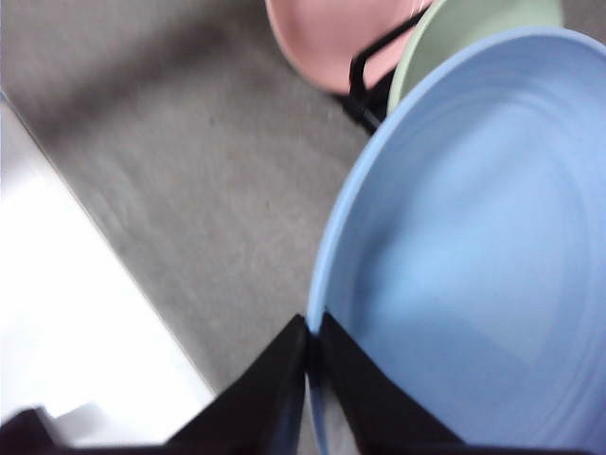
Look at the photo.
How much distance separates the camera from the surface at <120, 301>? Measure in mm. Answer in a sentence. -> The surface at <120, 301> appears at a camera distance of 399 millimeters.
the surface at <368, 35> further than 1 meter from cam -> Nope
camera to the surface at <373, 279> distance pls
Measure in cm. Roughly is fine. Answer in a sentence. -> Along the camera's viewing axis, the surface at <373, 279> is 15 centimeters out.
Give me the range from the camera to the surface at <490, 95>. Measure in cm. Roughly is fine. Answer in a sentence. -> In this image, the depth of the surface at <490, 95> is roughly 15 centimeters.
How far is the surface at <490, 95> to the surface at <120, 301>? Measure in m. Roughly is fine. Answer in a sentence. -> The real-world distance between the surface at <490, 95> and the surface at <120, 301> is approximately 0.36 meters.
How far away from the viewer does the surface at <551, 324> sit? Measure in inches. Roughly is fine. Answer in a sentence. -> The distance between the lens and the surface at <551, 324> is 8 inches.
